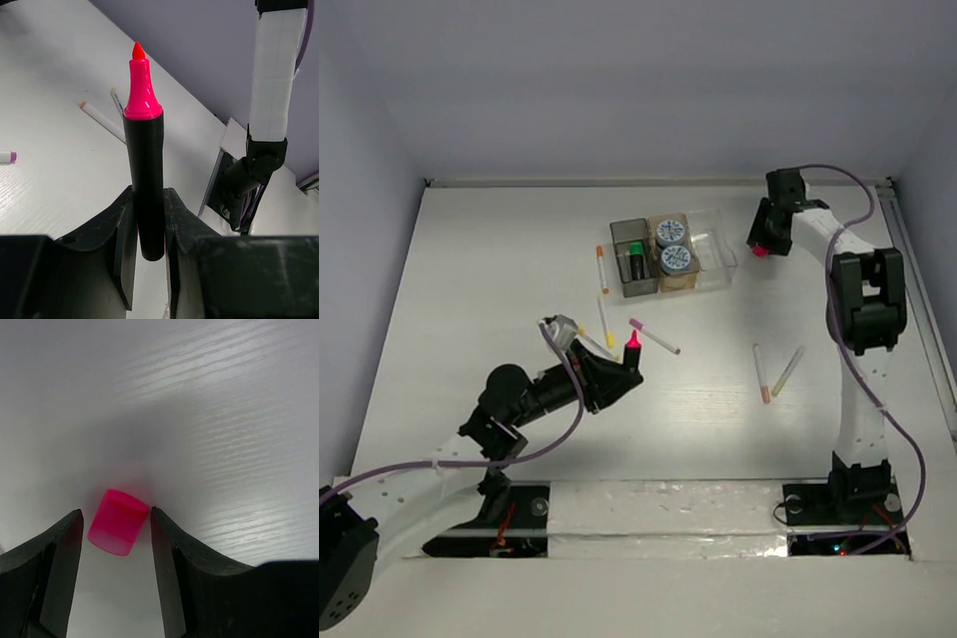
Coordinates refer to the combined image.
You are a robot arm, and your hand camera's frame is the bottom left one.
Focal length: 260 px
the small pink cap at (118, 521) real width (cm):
3
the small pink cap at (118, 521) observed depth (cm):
15
